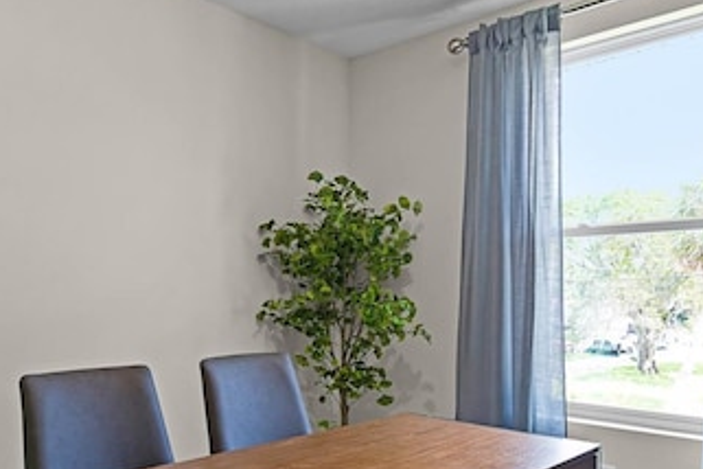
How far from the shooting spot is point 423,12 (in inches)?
136

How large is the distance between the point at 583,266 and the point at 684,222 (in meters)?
0.46

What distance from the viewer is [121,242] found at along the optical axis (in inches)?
107

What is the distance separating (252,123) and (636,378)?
2134mm

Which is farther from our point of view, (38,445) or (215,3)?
(215,3)

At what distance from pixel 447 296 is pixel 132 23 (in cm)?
199

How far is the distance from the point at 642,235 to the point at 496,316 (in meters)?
0.69

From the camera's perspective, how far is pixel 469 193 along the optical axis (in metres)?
3.34

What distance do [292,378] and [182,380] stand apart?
2.50 ft

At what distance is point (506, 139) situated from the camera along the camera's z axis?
10.6ft

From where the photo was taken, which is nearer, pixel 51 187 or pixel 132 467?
pixel 132 467

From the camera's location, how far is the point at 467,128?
3422 mm

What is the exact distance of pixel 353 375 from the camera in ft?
10.6

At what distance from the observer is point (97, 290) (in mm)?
2613

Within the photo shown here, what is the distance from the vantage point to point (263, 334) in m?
3.37

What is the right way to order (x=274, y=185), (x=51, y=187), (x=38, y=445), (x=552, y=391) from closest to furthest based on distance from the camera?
(x=38, y=445) < (x=51, y=187) < (x=552, y=391) < (x=274, y=185)

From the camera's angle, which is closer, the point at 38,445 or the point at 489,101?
the point at 38,445

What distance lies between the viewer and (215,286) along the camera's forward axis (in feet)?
10.3

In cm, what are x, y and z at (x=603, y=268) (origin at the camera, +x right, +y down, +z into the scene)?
(111, 17, 316)

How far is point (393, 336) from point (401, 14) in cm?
161

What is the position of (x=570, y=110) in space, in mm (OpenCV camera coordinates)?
(1000, -558, 3354)

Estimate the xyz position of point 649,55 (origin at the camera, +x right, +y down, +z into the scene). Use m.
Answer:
(1.25, -0.74, 3.15)

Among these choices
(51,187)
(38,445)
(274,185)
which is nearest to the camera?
(38,445)
